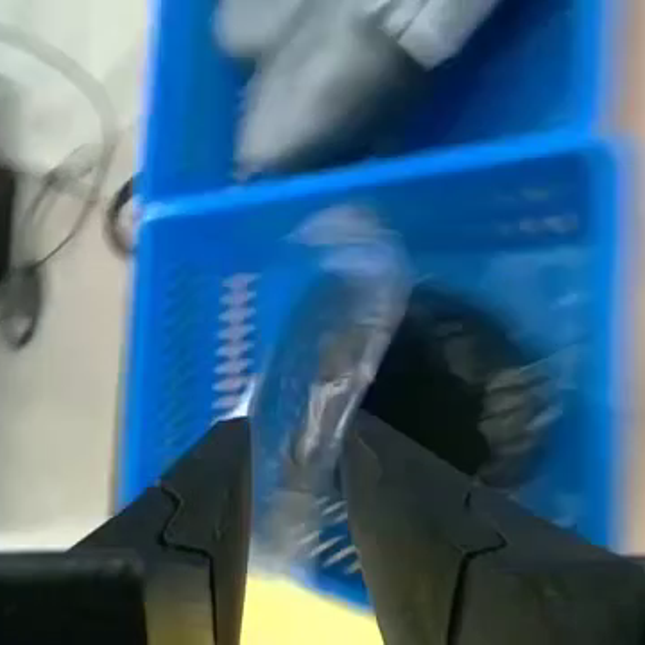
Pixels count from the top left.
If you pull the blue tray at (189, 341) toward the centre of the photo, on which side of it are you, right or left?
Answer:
right
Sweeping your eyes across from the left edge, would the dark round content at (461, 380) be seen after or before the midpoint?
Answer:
after
